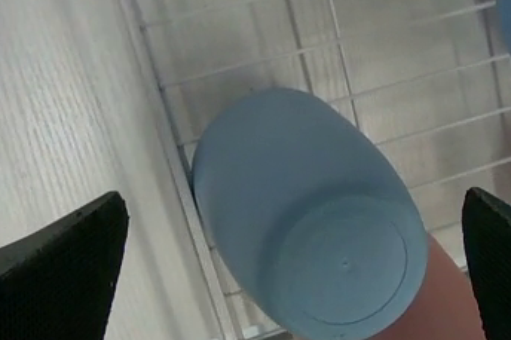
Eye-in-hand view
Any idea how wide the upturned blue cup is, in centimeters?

Around 6.1 centimeters.

